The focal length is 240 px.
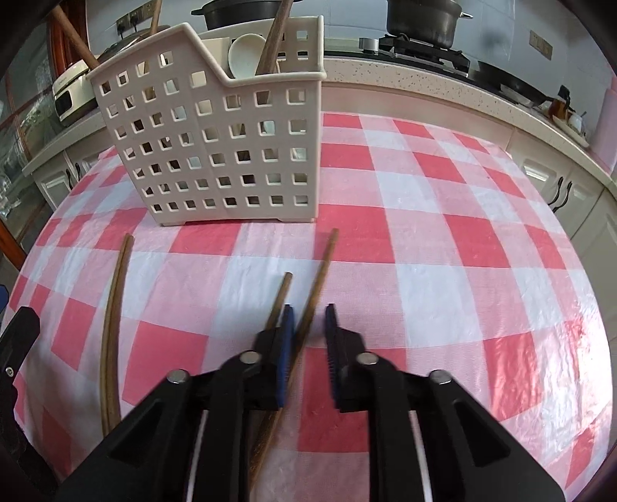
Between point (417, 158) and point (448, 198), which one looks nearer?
point (448, 198)

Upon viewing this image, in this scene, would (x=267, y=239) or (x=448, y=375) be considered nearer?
(x=448, y=375)

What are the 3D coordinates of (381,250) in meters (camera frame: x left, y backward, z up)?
(-0.050, -0.161, 0.004)

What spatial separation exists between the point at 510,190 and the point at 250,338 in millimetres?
336

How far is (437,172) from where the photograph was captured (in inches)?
8.98

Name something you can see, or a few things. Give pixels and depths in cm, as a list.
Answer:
- checked bench (443, 270): 14.9 cm
- perforated cream basket (215, 143): 12.1 cm

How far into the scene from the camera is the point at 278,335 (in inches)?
3.65

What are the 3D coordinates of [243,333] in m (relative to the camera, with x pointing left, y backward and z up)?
(0.037, -0.126, -0.044)

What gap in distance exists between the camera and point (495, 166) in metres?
0.26

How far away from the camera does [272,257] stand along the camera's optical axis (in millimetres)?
158

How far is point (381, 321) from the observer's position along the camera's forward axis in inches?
5.08

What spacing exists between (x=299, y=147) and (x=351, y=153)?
0.463 feet

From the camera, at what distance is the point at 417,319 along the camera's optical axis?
129 millimetres

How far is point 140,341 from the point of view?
0.387 feet

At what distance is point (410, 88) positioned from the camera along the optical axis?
0.28 meters

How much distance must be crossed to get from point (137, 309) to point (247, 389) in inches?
4.76

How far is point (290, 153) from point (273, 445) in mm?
157
